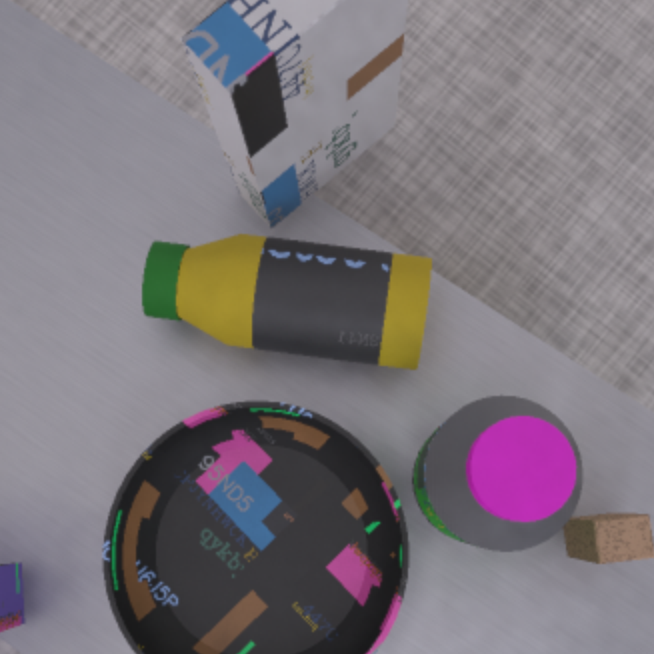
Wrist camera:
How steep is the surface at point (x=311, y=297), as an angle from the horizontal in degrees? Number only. 8
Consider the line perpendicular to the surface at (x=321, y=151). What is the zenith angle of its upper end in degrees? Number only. 90
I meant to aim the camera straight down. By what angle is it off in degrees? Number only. 10
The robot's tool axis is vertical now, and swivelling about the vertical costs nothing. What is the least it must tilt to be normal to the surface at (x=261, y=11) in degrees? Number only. 0
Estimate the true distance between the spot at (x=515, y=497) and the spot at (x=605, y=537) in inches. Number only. 3
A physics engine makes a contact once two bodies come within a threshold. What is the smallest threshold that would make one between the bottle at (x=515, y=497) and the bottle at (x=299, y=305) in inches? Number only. 1
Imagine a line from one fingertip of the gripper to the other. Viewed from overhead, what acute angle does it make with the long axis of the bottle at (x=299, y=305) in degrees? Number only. 6
